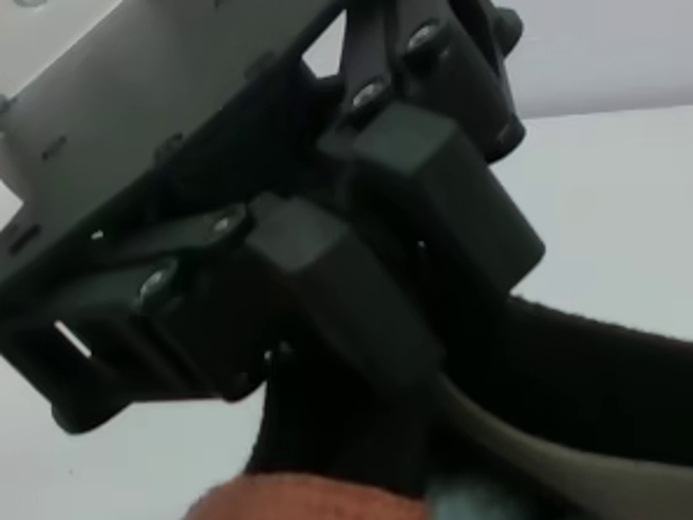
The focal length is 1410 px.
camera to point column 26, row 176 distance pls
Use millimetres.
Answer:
226
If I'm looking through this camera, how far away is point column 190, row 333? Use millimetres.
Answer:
164
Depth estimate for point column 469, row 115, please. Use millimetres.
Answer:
169
